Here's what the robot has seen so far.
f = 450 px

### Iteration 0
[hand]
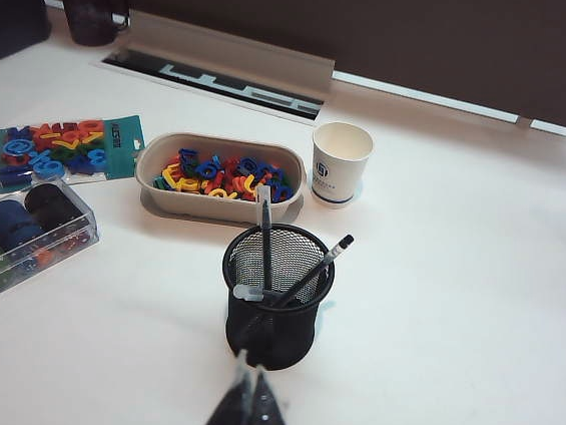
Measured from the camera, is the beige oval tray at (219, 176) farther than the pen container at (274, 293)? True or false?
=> True
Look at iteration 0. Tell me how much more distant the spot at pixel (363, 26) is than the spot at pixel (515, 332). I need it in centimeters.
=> 25 cm

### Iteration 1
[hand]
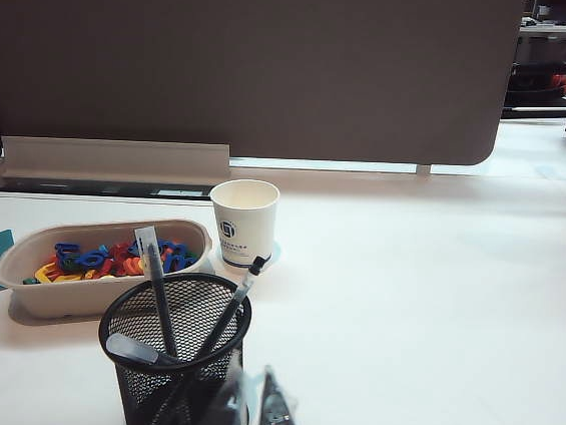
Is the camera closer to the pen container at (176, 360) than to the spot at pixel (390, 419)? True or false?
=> True
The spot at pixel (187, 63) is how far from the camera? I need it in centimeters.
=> 69 cm
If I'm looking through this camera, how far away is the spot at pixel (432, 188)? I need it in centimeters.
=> 70 cm
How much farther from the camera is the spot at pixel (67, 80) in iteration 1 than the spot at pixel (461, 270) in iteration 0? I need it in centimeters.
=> 21 cm

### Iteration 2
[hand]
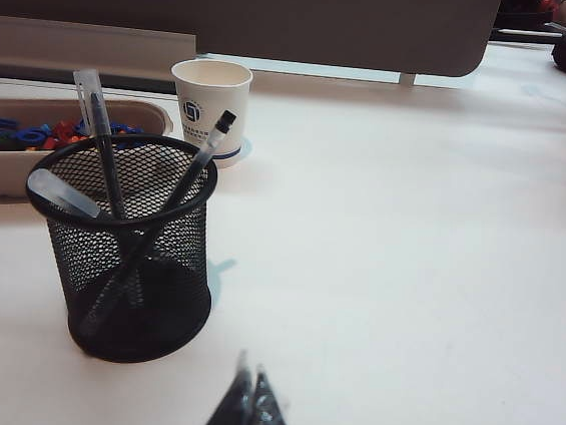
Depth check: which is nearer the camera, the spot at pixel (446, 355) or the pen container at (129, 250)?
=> The pen container at (129, 250)
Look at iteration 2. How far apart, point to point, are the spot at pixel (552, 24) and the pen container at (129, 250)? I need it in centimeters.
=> 128 cm
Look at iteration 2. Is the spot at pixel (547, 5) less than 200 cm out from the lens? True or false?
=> True
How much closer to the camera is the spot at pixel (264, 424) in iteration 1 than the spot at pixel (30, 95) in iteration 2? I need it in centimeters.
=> 22 cm
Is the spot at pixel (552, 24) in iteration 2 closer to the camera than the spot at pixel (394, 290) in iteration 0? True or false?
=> False
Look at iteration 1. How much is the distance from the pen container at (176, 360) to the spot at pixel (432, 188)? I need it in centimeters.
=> 54 cm
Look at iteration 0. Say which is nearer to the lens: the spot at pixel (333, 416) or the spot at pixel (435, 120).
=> The spot at pixel (333, 416)
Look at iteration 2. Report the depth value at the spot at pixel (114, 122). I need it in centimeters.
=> 43 cm
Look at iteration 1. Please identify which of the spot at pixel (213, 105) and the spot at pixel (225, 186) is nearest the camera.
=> The spot at pixel (225, 186)
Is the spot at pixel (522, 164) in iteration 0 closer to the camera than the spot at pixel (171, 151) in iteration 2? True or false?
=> False
